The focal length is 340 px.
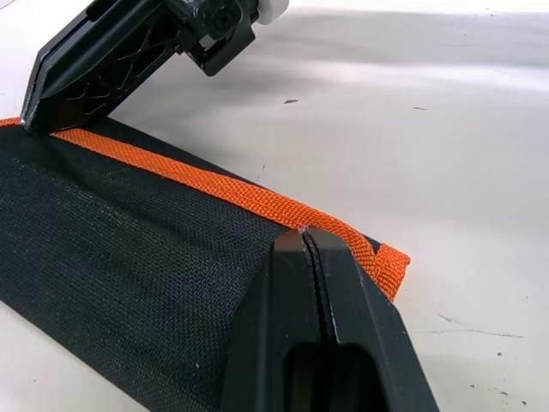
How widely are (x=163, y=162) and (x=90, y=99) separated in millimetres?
47

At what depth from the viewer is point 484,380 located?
0.285 feet

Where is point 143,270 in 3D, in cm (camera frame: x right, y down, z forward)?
(-3.7, 1.9, 9.6)

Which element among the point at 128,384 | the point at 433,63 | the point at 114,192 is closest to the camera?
the point at 128,384

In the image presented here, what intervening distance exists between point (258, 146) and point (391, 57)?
9.6 cm

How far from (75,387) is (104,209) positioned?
52 mm

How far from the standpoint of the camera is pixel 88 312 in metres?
0.091

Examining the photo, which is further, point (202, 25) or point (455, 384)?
point (202, 25)

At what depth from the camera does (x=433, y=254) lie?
0.109m

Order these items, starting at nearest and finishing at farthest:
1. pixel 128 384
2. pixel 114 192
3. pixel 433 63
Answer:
1. pixel 128 384
2. pixel 114 192
3. pixel 433 63

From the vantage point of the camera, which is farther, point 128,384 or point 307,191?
point 307,191

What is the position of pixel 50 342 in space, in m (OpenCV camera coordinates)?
(-0.067, 0.041, 0.101)

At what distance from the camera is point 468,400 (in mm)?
84

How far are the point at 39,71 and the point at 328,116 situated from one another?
0.389 feet

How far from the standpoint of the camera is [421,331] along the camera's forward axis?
9.5 cm

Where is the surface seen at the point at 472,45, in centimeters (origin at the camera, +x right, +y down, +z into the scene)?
(10.9, -8.8, 18.5)

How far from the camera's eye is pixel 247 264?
96 millimetres

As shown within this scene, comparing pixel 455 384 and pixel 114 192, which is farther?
pixel 114 192

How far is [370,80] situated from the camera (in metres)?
0.171

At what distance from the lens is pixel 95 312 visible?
3.56 inches

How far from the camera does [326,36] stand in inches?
7.84

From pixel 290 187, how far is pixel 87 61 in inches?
3.58

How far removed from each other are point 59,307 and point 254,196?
64 mm
